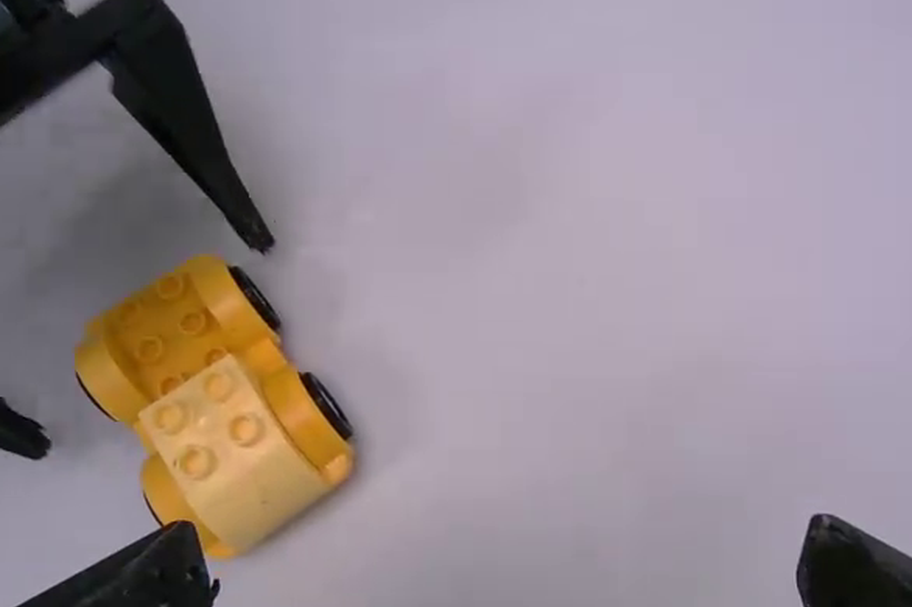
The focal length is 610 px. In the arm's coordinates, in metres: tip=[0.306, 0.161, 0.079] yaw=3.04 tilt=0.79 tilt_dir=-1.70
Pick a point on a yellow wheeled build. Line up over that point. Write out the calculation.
Yellow wheeled build: pixel (243, 435)
Spot straight below the gripper: (496, 548)
Error right in the image ≈ -0.072 m
Error up in the image ≈ 0.031 m
Image right, in the arm's axes = (cos(yaw), sin(yaw)) = (cos(3.04), sin(3.04)) = (-0.995, 0.101)
Image up, in the arm's axes = (-sin(yaw), cos(yaw)) = (-0.101, -0.995)
Move = error right × image right + error up × image up = -0.072 × (-0.995, 0.101) + 0.031 × (-0.101, -0.995) = (0.069, -0.038) m
Goal = tip + move = (0.306, 0.161) + (0.069, -0.038) = (0.375, 0.123) m
Length of the move = √(0.069² + (-0.038)²) = 0.079 m
Lined up before moving (within 0.02 m)? 0.079 ≥ 0.02, so no
